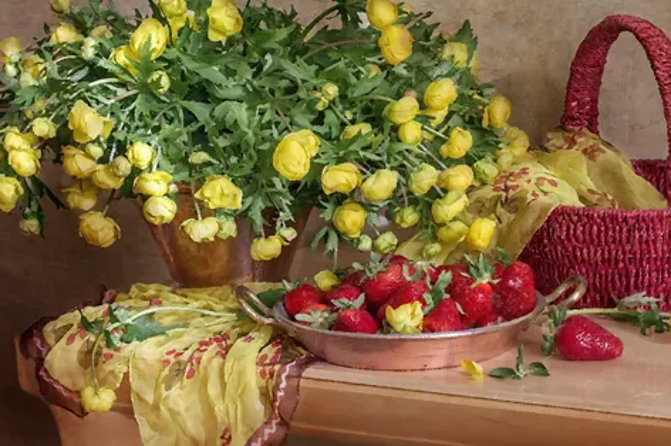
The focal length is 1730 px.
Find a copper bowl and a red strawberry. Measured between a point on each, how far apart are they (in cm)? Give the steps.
Copper bowl: pixel (408, 344), depth ≈ 125.3 cm
Red strawberry: pixel (586, 340), depth ≈ 128.5 cm
Gap across the image ≈ 13.3 cm
Depth gap = 128.5 − 125.3 = 3.2 cm
Total distance = √(gap across the image² + depth gap²) = √(13.3² + 3.2²) = 13.7 cm
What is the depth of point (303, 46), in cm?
140.0
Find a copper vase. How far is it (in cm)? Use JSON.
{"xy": [219, 252], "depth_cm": 142.2}
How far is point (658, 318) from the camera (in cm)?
135.3
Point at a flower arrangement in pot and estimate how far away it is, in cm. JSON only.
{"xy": [239, 114], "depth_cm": 132.7}
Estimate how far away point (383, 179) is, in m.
1.310
